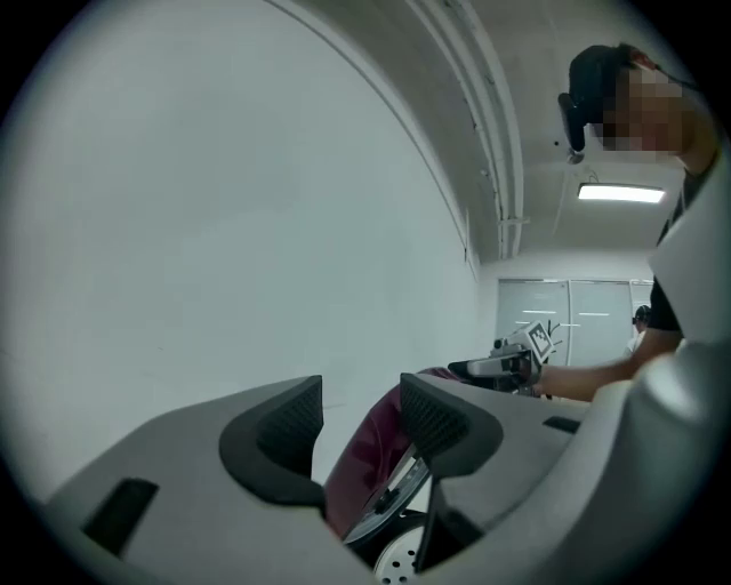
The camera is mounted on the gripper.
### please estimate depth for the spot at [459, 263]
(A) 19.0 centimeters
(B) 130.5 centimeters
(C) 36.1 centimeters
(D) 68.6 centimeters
(B)

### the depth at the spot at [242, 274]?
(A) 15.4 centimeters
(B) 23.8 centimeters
(B)

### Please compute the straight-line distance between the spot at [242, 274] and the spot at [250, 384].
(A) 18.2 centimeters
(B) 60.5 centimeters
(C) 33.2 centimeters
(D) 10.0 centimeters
(A)

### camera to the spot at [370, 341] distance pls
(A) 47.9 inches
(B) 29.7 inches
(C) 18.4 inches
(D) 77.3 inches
(C)

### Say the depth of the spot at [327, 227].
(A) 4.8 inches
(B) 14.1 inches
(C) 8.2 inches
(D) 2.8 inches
(B)

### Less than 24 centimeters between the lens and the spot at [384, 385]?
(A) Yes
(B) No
(B)

